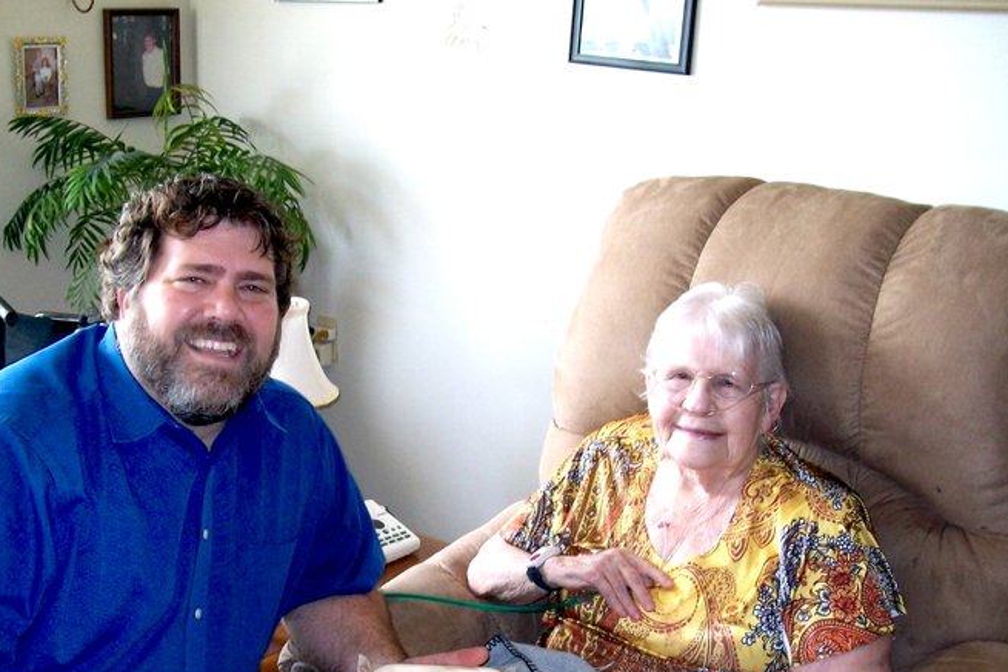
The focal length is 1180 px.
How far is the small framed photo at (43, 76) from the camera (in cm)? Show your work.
Edges: (40, 37), (40, 114)
Real span ≈ 19.6 cm
Apparent span = 114 − 37 = 77 px
Depth = focal length × real span ÷ apparent span = 1180 × 19.6 ÷ 77 = 300.4 cm
